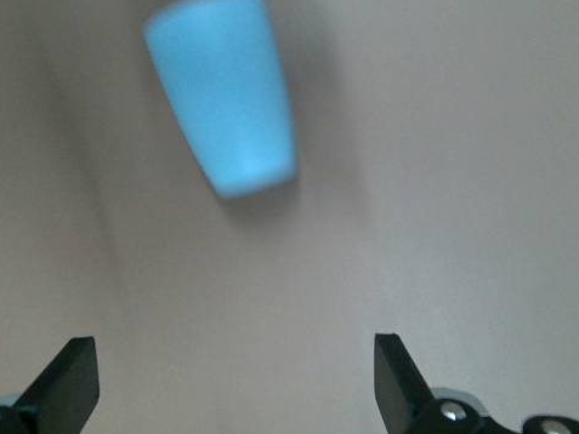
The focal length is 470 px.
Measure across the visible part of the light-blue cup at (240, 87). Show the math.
True span ≈ 6.7 cm
Edge pixels: (174, 110), (282, 74)
Apparent span = √((282 - 174)² + (110 - 74)²) = 114 px
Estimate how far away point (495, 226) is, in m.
0.299
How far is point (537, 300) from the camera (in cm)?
29.5
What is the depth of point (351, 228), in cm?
31.2
